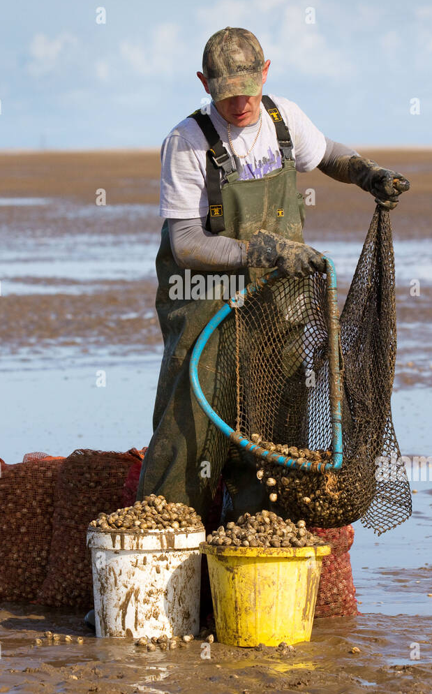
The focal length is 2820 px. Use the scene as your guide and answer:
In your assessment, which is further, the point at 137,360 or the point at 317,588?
the point at 137,360

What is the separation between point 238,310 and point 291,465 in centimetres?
70

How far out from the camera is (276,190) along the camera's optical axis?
10.9 meters

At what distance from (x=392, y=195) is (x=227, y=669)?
6.72 feet

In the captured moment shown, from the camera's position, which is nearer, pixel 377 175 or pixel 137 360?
pixel 377 175

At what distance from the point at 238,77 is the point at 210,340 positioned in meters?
1.13

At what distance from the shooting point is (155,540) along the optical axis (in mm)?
10733

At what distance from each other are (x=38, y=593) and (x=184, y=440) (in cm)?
169

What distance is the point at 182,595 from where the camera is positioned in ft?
36.0

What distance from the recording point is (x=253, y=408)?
437 inches

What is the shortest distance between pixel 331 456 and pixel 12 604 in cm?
235

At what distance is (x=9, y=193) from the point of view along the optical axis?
256 ft

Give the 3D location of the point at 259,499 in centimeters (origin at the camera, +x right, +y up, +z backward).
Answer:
(17, -61, -1130)

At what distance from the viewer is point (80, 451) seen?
12526 millimetres

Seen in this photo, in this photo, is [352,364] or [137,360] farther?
[137,360]

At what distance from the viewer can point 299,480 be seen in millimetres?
10748

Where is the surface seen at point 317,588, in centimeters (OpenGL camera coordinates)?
(39, -92, -1078)

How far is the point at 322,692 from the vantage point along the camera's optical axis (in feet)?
31.3

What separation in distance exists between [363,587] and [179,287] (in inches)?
83.7

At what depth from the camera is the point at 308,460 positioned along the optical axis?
10.7 meters

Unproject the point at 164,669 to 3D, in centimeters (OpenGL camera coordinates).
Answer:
(-19, -116, -1016)
